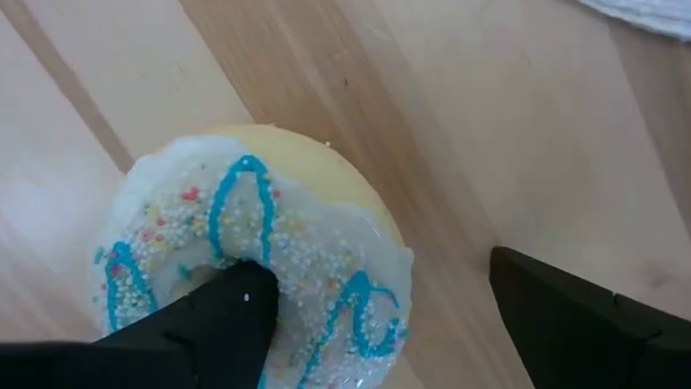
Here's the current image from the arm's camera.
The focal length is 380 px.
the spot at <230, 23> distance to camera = 97 millimetres
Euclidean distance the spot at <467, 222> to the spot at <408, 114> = 36 millimetres
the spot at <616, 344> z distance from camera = 62 millimetres
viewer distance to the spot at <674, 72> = 93 millimetres
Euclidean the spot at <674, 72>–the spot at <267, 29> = 104 millimetres
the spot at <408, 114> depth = 101 millimetres
